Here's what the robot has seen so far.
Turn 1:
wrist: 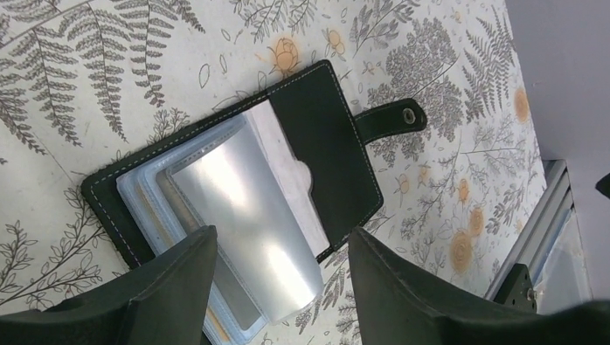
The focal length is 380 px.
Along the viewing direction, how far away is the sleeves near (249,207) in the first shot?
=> About 17.3 cm
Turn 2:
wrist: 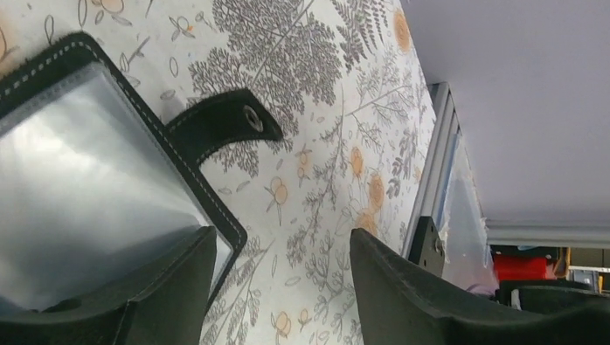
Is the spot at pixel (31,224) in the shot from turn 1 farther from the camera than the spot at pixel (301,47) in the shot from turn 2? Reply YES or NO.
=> NO
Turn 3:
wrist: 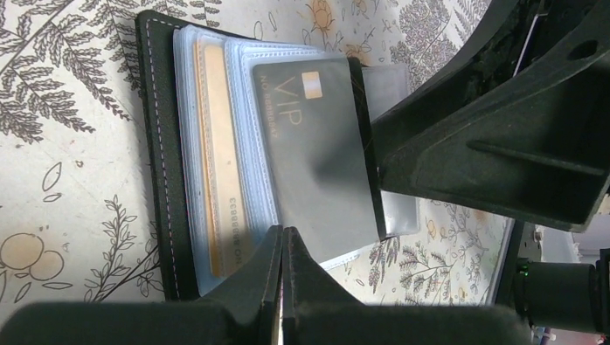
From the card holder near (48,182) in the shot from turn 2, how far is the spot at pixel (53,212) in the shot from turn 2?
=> About 0.9 cm
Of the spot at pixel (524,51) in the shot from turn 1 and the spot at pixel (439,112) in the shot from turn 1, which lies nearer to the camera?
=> The spot at pixel (439,112) in the shot from turn 1
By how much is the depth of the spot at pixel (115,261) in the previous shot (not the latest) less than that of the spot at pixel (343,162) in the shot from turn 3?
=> 4.9 cm
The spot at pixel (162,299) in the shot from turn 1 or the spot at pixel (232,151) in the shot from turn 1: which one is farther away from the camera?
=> The spot at pixel (232,151) in the shot from turn 1
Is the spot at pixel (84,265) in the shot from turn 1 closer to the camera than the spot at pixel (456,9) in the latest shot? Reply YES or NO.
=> YES
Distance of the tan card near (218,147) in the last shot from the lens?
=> About 13.2 cm
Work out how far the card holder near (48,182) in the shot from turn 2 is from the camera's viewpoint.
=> About 9.8 cm
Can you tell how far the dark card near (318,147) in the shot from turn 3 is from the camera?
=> About 15.6 cm
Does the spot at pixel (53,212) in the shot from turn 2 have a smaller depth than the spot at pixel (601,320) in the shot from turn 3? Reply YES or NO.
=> YES
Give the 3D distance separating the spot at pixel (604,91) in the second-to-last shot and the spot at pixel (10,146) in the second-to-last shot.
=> About 54.8 cm
